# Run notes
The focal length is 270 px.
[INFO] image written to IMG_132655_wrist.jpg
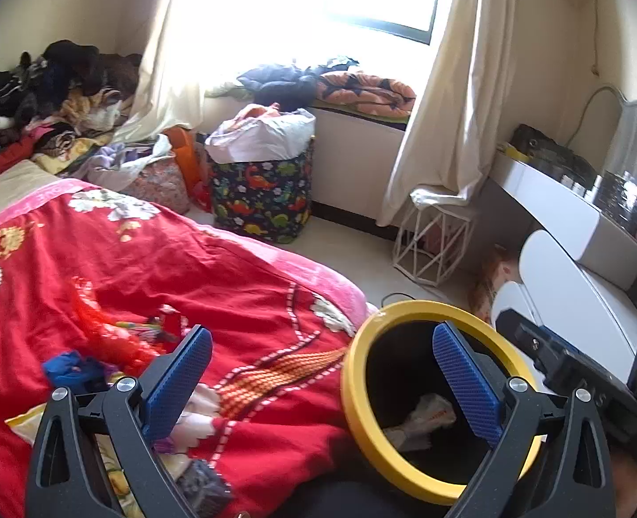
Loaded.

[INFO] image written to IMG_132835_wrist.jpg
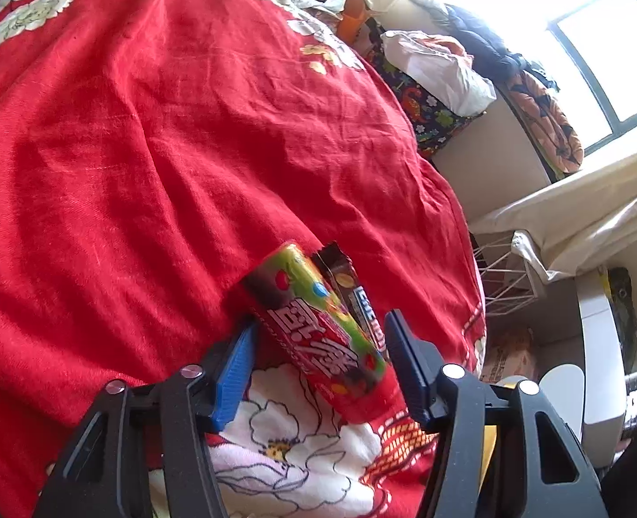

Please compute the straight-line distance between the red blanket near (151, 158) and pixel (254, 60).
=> Around 12.2 cm
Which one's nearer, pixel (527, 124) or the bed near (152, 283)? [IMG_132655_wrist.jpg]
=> The bed near (152, 283)
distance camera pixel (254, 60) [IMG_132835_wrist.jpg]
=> Around 15.7 cm
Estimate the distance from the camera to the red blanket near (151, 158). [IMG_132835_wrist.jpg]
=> Around 9.5 cm
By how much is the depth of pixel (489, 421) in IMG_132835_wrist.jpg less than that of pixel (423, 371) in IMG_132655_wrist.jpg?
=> 30.8 cm
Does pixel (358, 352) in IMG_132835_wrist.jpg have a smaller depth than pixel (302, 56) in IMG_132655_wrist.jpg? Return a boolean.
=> True
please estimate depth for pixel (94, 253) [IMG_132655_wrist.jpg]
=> Around 29.8 cm
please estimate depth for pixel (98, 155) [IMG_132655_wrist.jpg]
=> Around 92.6 cm
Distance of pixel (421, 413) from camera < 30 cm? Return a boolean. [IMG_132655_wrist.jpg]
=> False
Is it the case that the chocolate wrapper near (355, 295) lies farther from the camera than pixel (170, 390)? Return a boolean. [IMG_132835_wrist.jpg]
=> True
